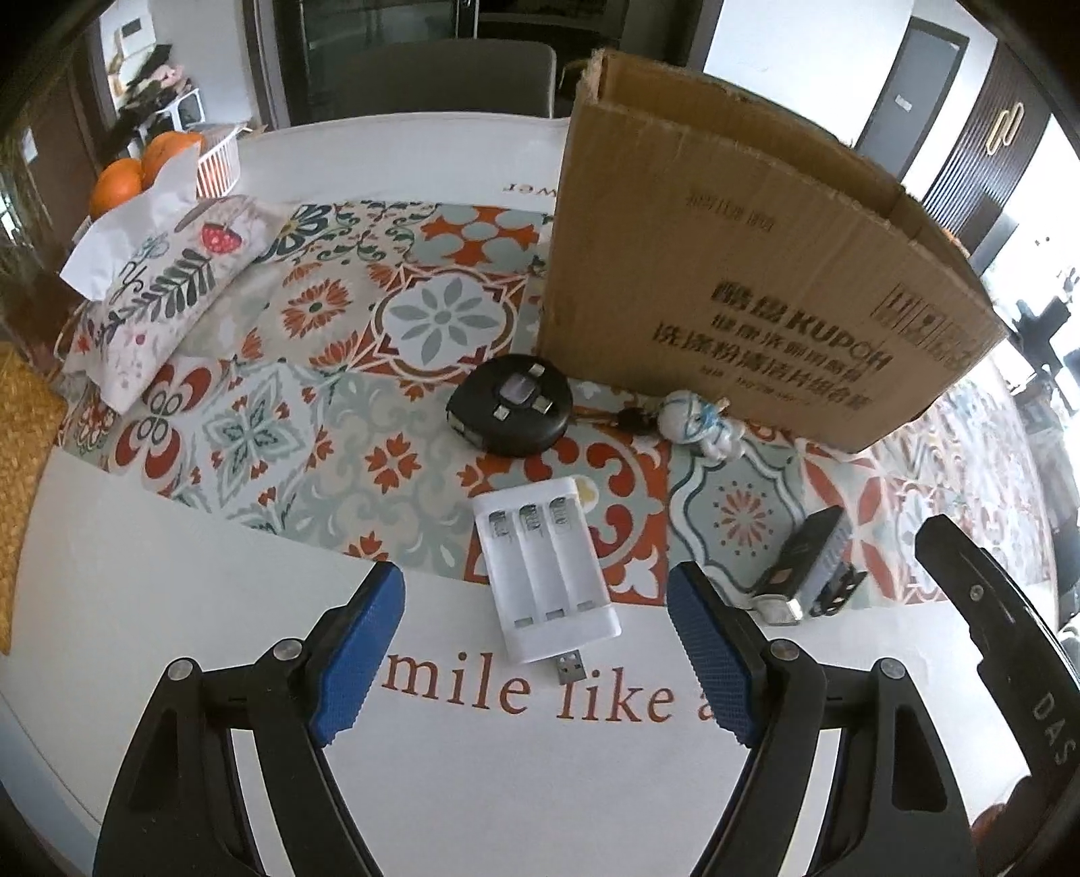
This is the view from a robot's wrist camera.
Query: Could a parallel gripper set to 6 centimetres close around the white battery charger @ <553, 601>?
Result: Yes.
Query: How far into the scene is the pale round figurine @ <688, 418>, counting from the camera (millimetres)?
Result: 193 millimetres.
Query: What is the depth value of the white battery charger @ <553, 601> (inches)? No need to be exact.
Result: 7 inches.
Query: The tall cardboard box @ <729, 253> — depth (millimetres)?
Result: 129 millimetres.
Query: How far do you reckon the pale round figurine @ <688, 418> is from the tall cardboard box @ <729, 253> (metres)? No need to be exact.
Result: 0.09 metres.
